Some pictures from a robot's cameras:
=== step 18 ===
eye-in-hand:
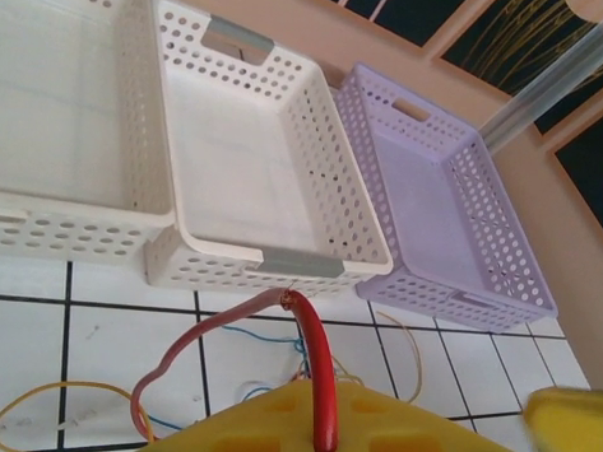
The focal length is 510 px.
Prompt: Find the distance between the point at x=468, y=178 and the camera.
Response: 773 millimeters

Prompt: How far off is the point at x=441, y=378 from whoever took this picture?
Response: 537 millimeters

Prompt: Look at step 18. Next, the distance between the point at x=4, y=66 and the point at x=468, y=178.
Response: 619 millimeters

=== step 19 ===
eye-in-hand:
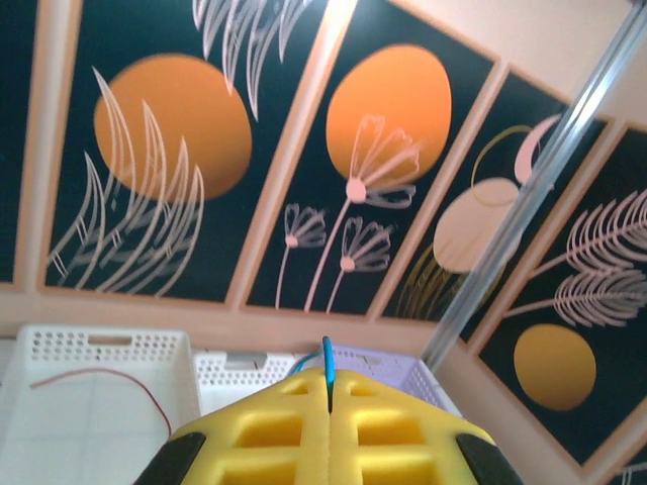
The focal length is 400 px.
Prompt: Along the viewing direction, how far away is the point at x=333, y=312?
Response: 925 millimeters

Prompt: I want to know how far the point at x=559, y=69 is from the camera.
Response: 808 millimeters

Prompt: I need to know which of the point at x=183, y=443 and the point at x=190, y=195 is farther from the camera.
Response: the point at x=190, y=195

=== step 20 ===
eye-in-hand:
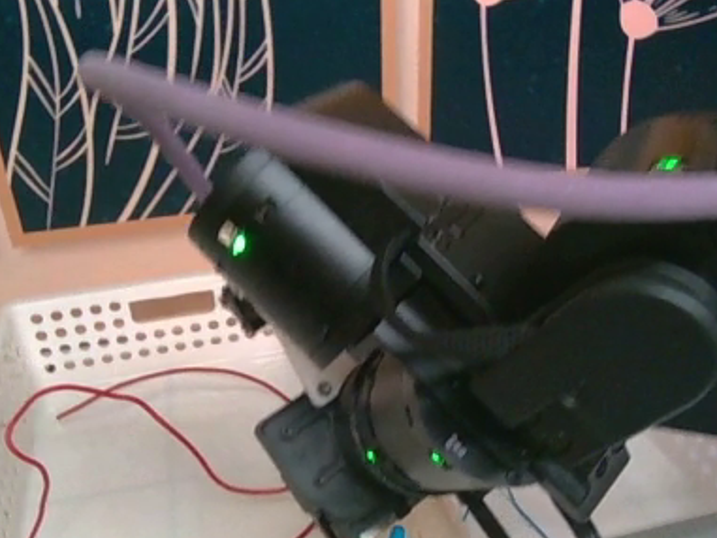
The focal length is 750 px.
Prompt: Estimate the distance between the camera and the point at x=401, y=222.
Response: 198 millimeters

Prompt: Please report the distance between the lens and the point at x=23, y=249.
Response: 624 millimeters

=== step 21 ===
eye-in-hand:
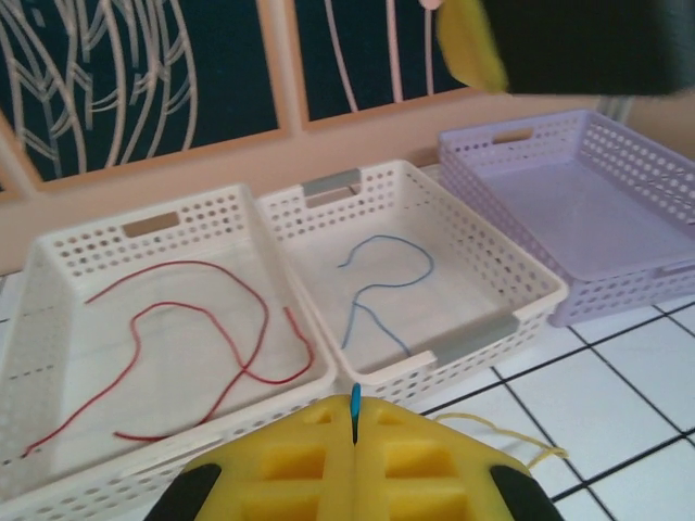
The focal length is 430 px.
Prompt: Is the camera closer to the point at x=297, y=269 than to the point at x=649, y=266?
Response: no

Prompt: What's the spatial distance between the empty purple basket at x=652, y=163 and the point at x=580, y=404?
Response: 375 millimeters

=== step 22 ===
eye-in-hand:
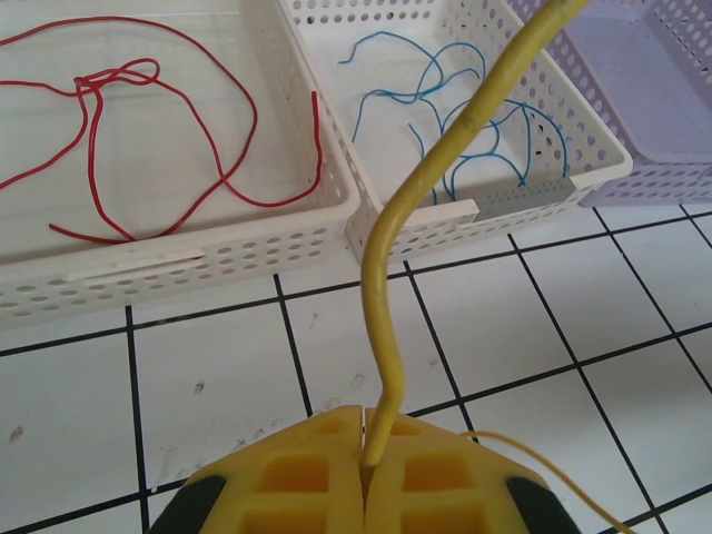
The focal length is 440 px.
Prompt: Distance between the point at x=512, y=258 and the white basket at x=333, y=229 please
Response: 167 millimeters

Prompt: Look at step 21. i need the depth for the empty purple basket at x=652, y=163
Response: 560 millimeters

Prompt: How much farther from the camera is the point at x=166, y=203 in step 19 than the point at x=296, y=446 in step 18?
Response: 593 millimeters

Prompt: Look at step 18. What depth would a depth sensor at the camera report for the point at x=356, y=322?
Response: 511 millimeters

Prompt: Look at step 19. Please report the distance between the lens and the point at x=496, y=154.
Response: 862 millimeters

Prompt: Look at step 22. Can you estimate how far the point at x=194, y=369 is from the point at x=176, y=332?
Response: 29 millimeters

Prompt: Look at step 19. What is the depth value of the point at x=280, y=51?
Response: 606 millimeters

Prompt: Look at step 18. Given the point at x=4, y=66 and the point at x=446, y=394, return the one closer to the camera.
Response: the point at x=4, y=66

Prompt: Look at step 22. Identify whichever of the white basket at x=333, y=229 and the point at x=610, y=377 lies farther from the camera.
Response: the point at x=610, y=377

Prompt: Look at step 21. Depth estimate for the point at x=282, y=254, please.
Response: 431 millimeters

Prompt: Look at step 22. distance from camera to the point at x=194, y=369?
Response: 277 millimeters

